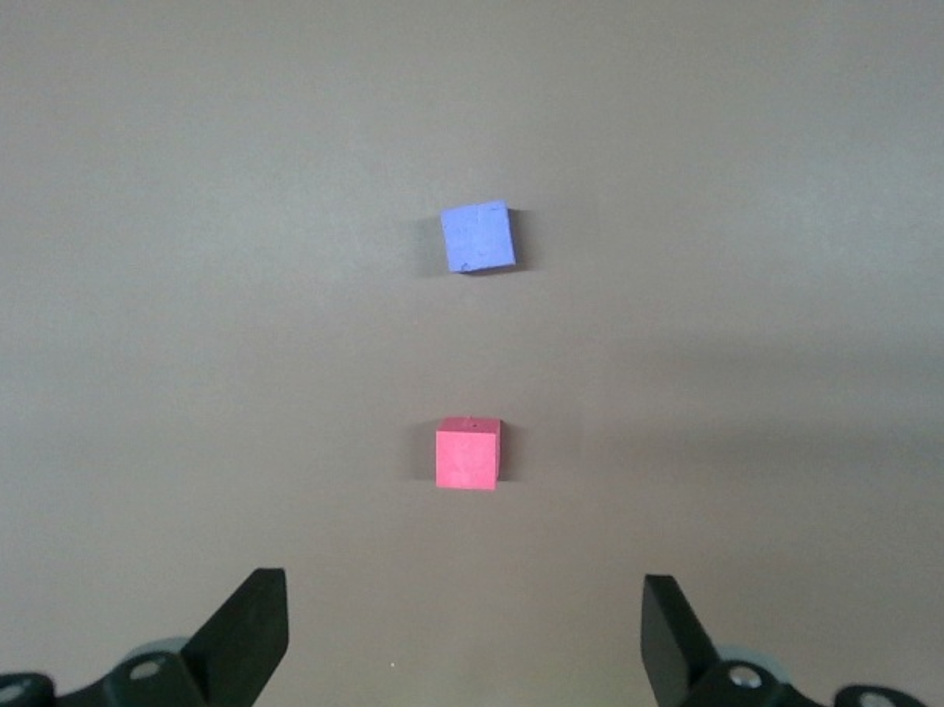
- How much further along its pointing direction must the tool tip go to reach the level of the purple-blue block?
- approx. 16.4 in
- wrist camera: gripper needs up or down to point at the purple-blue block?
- up
